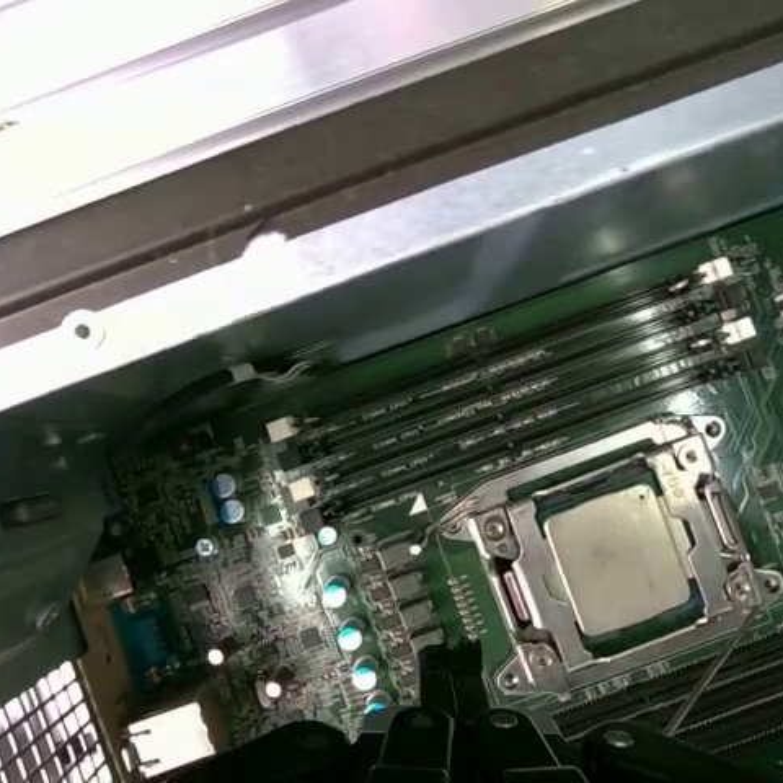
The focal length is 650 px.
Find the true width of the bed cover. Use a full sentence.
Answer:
I don't see the bed cover anywhere in the frame.
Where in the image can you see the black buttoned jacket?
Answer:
I'd need a view that shows the black buttoned jacket, and this one doesn't.
In the real world, how wide is the cpu? Tell me briefly.
Answer:
4.3cm, roughly.
